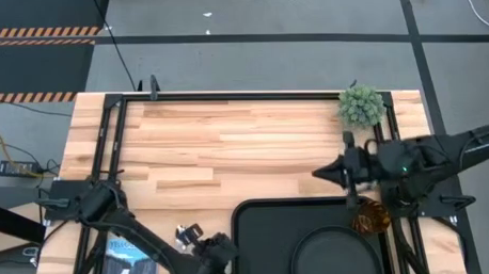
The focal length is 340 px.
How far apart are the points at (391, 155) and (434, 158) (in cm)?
10.8
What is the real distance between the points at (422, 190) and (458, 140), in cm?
22.4
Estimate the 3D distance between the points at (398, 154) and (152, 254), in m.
0.499
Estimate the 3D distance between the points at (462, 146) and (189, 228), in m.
0.625
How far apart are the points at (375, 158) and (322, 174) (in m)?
0.119
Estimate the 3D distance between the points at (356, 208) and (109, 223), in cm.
48.6
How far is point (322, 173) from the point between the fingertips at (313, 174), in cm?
2.6
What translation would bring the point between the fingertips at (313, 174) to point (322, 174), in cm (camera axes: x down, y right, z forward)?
-0.2, 1.8, -1.9
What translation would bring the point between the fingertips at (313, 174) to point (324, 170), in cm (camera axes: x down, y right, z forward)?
-1.1, 2.1, -1.7
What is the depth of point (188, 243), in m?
0.822
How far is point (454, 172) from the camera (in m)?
0.849
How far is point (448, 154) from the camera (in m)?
0.679
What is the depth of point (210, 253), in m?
0.784
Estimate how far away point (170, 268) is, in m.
0.644
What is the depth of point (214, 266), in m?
0.689
